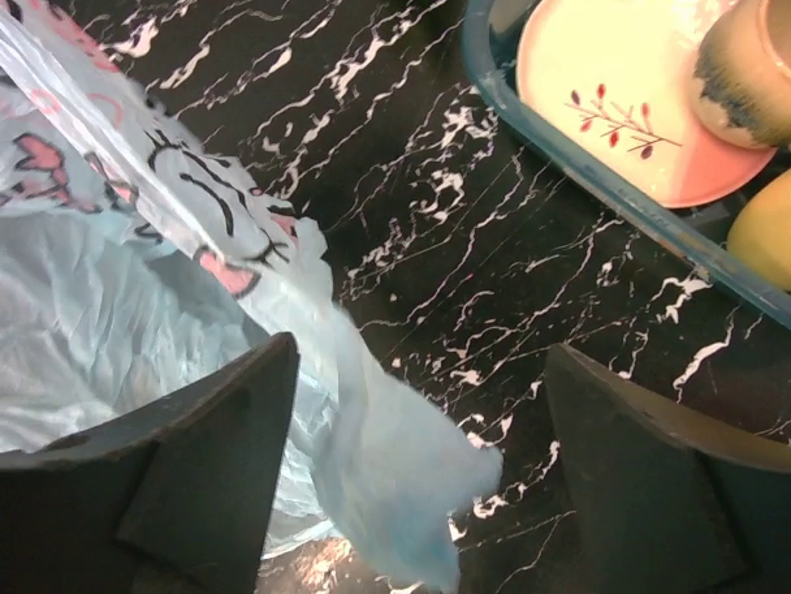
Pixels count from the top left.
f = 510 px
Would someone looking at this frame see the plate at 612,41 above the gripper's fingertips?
yes
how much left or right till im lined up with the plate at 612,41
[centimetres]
right 15.1
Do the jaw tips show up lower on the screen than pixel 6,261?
yes
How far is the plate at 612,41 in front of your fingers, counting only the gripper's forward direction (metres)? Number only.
0.317
